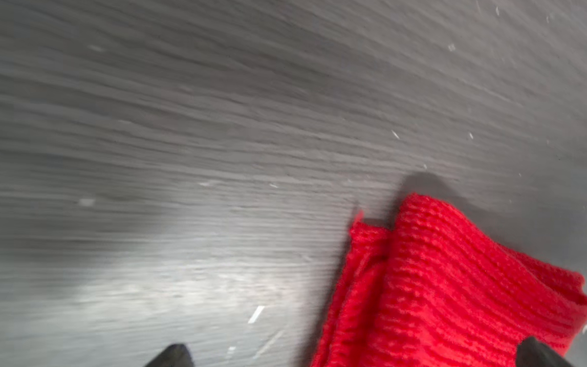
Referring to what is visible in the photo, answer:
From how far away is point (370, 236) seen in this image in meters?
0.171

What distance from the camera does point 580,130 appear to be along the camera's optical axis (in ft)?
0.820

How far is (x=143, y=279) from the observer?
0.139 meters

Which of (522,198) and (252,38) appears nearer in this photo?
(252,38)

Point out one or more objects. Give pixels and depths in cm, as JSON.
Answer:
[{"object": "scarf", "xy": [435, 326], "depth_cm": 16.3}]

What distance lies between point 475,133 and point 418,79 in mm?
59

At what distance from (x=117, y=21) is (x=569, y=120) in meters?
0.298

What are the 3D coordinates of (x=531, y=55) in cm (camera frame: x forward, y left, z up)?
(20.2, -15.7, 7.9)

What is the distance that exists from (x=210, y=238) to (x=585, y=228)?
349mm

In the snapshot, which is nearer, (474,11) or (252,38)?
(252,38)

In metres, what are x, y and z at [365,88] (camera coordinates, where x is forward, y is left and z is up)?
(0.158, -0.035, 0.042)

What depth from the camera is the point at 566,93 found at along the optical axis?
0.229 metres

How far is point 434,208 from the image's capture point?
16.6cm

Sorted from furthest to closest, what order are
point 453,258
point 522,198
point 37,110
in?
point 522,198
point 453,258
point 37,110

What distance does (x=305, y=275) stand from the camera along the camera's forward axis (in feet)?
0.554

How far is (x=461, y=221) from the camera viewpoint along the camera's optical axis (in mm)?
173

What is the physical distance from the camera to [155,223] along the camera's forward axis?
0.136 metres

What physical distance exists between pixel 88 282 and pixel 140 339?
0.096ft
